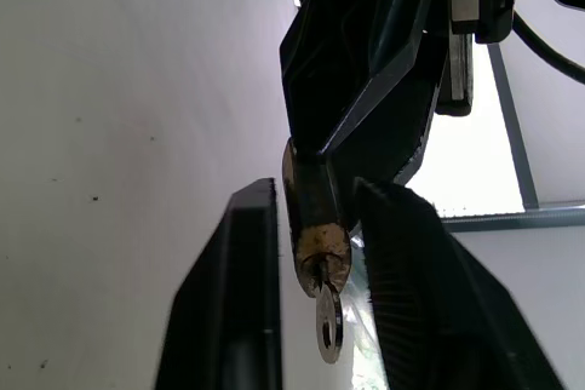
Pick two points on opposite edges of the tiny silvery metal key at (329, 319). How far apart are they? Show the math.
Real span ≈ 1.5 cm
Edge pixels: (329, 285), (329, 362)
Span in the image = 362 - 285 = 77 px
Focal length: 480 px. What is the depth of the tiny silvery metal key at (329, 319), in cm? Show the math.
Depth = focal length × real span / span in the image = 480 × 1.5 / 77 = 9.4 cm
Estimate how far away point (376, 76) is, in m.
0.094
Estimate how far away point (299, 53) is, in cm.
10.0
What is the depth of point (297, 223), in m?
0.096
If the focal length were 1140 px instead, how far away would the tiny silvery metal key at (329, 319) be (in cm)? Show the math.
Depth = focal length × real span / span in the image = 1140 × 1.5 / 77 = 22.2 cm
